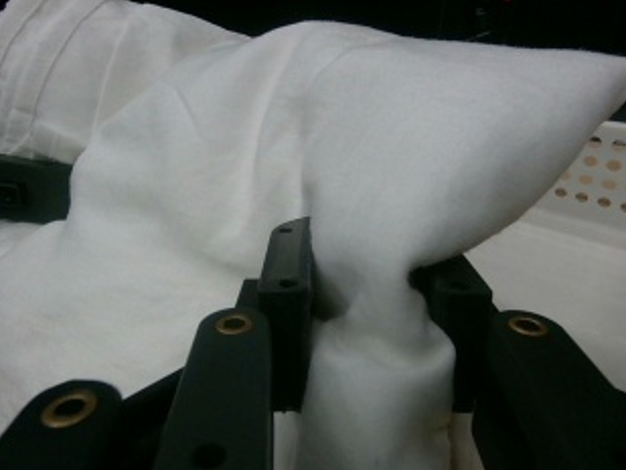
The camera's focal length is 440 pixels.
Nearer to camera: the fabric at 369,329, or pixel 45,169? Checking the fabric at 369,329 against pixel 45,169, the one with less depth is the fabric at 369,329.
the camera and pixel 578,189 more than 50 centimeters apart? no
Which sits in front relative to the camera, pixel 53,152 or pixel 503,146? For pixel 53,152 versus pixel 503,146, closer to the camera is pixel 503,146.
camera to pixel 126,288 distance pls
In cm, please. The distance between the lens and pixel 126,288 is 13.7 centimeters.
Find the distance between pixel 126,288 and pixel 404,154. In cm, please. From pixel 126,288 to pixel 404,154 it is 9.8 centimeters.
